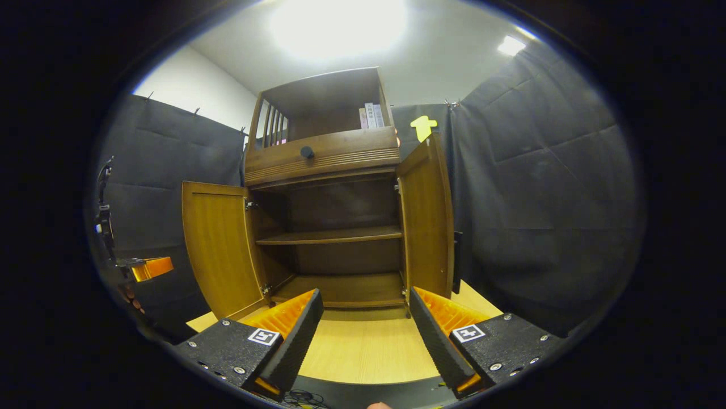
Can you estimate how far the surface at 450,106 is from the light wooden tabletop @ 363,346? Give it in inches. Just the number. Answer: 68.7
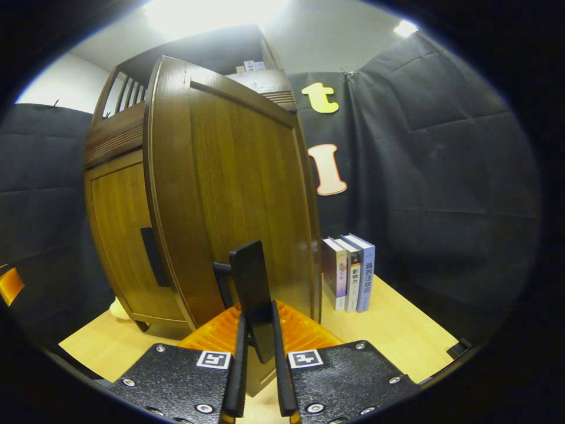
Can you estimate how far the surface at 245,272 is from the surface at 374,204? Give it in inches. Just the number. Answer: 37.2
